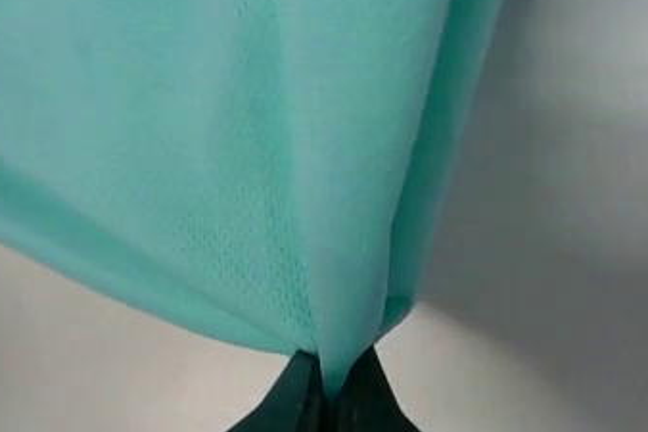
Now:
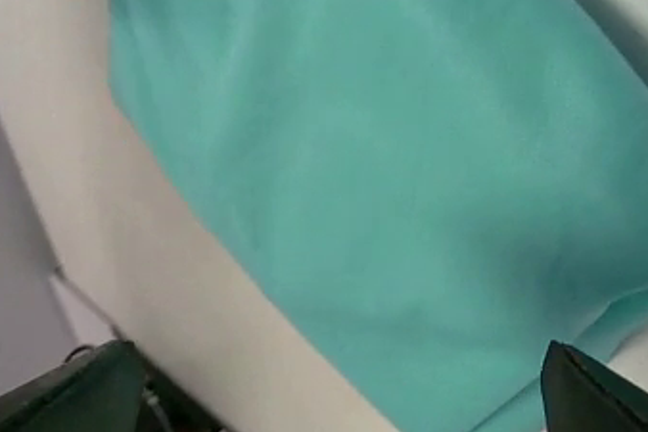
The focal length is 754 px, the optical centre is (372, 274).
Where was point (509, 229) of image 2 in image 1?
moved
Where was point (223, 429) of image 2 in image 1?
out of view
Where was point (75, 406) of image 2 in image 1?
on the gripper
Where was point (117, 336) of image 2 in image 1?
out of view
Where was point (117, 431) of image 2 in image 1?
on the gripper
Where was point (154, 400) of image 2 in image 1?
out of view
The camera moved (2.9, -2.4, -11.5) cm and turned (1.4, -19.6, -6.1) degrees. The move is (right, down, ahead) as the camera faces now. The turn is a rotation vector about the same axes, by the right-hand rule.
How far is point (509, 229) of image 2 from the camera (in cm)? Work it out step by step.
In image 1: it moved, so can't triangulate
Depth by eye ≈ 20.1 cm
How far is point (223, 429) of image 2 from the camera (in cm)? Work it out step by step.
In image 1: out of view, so can't triangulate
Depth by eye ≈ 62.9 cm
